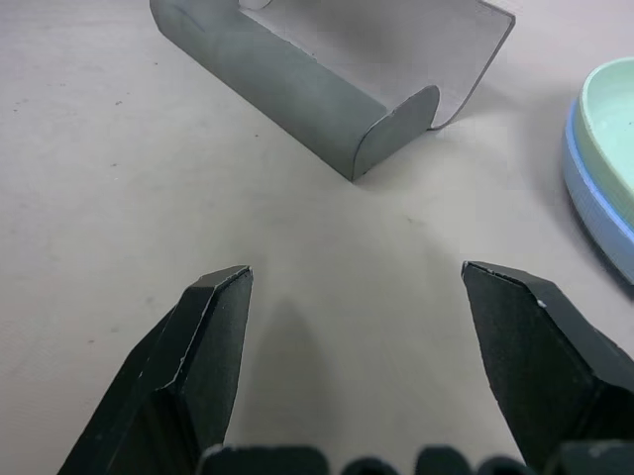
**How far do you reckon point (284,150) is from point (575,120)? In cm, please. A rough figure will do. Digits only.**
12

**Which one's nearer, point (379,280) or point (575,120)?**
point (379,280)

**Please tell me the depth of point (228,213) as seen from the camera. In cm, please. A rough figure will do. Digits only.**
14

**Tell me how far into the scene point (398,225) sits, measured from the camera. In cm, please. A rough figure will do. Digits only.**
15

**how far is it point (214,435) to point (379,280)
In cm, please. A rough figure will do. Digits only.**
8

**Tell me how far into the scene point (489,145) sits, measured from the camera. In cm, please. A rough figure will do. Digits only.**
19

